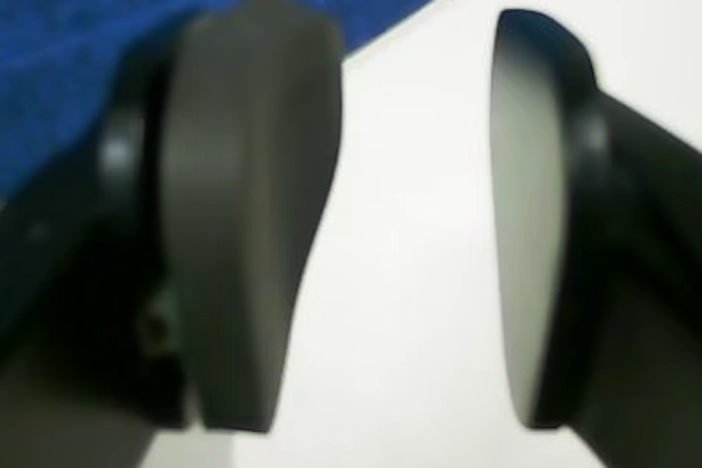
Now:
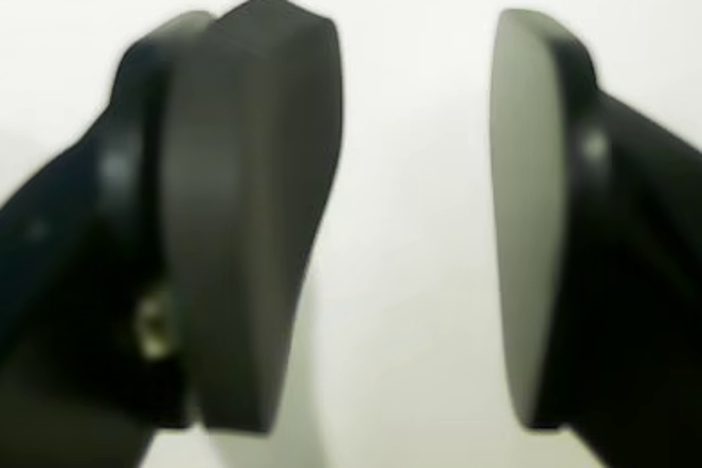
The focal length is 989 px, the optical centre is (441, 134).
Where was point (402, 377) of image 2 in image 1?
out of view
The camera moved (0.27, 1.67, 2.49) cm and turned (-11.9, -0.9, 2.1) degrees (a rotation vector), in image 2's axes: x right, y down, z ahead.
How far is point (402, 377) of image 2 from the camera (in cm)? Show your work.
Same point in image 1: out of view, so can't triangulate
Estimated depth ~ 17.7 cm
